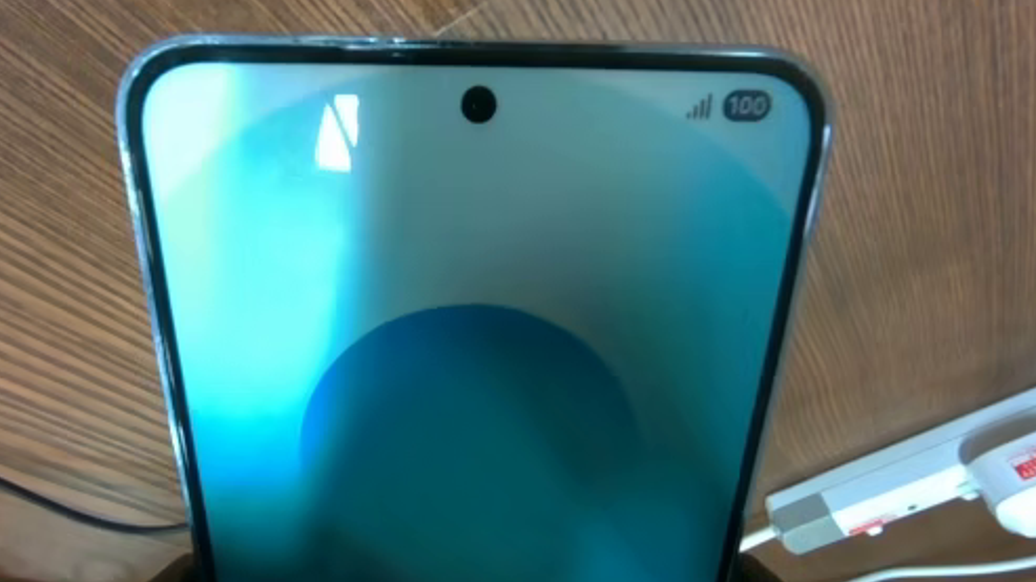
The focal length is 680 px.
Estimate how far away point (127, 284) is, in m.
0.209
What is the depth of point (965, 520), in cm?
47.4
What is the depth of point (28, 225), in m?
0.188
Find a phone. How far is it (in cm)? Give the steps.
Position in the image: (473, 232)
Edges: (164, 382), (772, 382)
Apparent size = 772 - 164 = 608 px
Physical size ≈ 6.9 cm
Depth = focal length · physical size / apparent size = 680 · 6.9 / 608 = 7.7 cm
